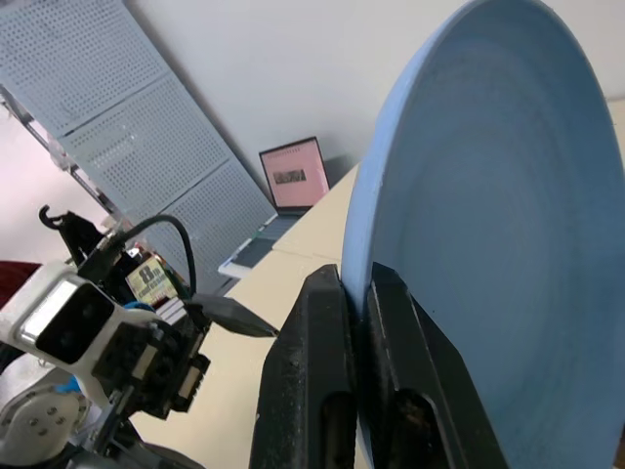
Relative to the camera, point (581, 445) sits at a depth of 15.0 centimeters.
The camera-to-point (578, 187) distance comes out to 18.4 centimeters.
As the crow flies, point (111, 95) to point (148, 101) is 10.2 centimeters.
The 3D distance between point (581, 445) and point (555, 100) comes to 14.0 centimeters.
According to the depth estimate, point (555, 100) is 16.3 centimeters from the camera.
